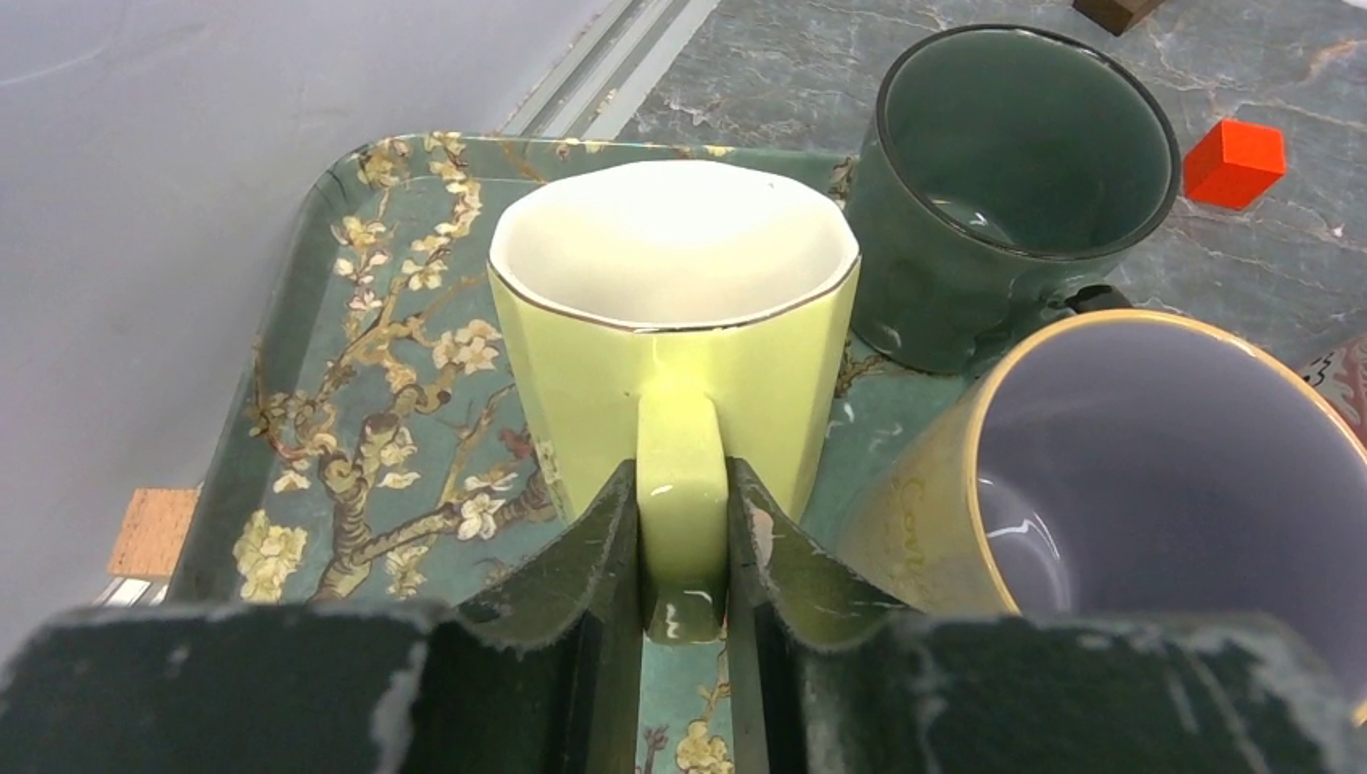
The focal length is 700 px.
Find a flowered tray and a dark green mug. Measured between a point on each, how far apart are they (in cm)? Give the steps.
Flowered tray: at (373, 499), depth ~ 24.7 cm
Dark green mug: at (1017, 168), depth ~ 25.9 cm
Gap across the image ~ 26.5 cm
Depth gap = 25.9 - 24.7 = 1.2 cm
Total distance = sqrt(gap across the image**2 + depth gap**2) = sqrt(26.5**2 + 1.2**2) = 26.5 cm
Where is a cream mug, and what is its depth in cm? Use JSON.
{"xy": [676, 265], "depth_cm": 16.9}
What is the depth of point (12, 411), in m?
0.217
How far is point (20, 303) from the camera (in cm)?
20.5
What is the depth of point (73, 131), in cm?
19.7
